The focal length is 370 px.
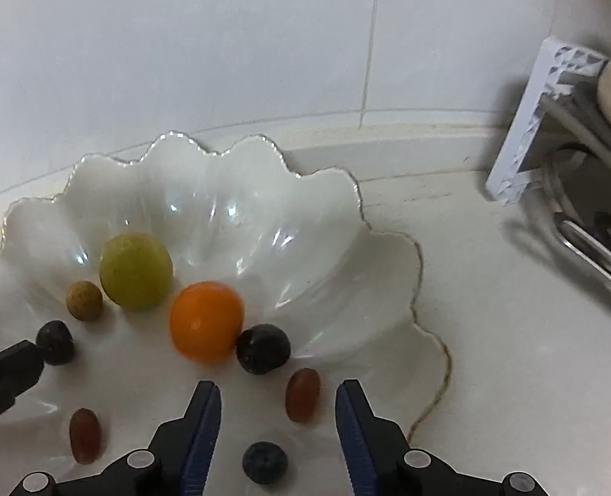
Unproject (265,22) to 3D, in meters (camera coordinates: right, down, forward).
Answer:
(-0.023, -0.149, 0.206)

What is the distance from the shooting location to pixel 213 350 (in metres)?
0.19

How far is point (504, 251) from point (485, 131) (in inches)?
4.85

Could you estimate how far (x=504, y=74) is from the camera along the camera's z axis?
27.7 cm

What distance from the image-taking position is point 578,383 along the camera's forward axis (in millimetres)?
205

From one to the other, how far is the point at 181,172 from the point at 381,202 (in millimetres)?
163

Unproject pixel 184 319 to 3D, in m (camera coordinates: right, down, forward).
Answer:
(-0.064, 0.037, 0.184)

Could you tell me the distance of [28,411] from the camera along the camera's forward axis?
16.0 centimetres

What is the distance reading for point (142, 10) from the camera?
0.17 meters

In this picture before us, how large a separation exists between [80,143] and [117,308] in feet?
0.42

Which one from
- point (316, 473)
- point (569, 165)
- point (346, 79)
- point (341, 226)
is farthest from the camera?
point (569, 165)

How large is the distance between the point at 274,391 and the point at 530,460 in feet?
0.57

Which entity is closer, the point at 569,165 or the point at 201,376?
the point at 201,376

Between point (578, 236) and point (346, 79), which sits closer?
point (578, 236)

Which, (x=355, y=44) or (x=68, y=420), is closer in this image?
(x=68, y=420)

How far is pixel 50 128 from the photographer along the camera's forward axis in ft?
0.68

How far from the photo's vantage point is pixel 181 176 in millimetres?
241

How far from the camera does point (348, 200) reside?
0.21 m

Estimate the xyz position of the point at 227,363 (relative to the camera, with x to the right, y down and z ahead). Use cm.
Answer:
(-4.5, 6.7, 20.1)

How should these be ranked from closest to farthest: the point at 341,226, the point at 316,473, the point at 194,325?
the point at 316,473
the point at 194,325
the point at 341,226

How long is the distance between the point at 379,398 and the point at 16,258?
245 mm

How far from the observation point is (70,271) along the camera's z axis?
222 mm

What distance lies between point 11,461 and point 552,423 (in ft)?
1.12
